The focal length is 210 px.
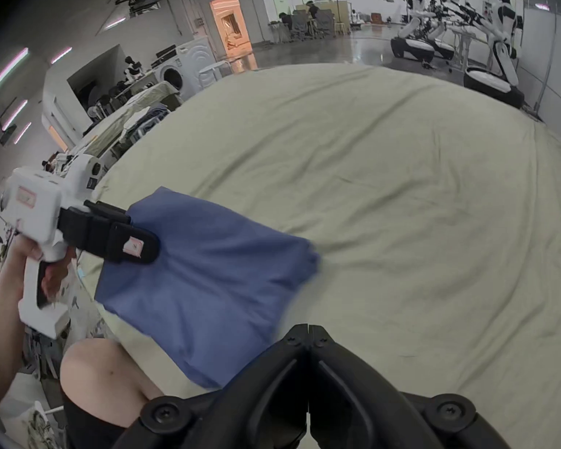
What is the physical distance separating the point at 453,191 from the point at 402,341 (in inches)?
9.47

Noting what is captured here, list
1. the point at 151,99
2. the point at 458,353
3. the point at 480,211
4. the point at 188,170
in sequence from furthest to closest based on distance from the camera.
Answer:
the point at 151,99 > the point at 188,170 > the point at 480,211 > the point at 458,353

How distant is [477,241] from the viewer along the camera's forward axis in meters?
0.190

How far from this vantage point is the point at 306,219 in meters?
0.275

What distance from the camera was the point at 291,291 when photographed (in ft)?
0.713

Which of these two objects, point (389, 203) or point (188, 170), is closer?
point (389, 203)

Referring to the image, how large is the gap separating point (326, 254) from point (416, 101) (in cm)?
53.2

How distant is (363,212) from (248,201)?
0.568 feet

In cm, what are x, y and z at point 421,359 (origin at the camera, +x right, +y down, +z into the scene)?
(13.8, 13.5, 14.4)

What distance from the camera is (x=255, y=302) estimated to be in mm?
202

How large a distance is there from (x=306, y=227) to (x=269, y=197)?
8.4 cm

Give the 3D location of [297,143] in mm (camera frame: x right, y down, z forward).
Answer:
(30, -158, 385)

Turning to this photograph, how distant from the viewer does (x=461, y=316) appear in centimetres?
15.1

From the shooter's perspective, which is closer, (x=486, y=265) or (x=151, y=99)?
(x=486, y=265)

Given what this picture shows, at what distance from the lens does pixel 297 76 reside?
0.697 m

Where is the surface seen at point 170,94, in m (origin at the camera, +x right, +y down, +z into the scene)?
(-1.051, -1.213, 1.536)

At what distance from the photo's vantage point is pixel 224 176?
1.242ft

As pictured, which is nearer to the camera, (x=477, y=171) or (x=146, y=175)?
(x=477, y=171)

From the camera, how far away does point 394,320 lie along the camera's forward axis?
17.5 cm

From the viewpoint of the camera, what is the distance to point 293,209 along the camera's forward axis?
29.1 centimetres

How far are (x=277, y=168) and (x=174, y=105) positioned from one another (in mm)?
1921

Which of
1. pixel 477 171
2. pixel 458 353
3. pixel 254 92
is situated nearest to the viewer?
pixel 458 353

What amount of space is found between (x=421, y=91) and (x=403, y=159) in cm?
43.1
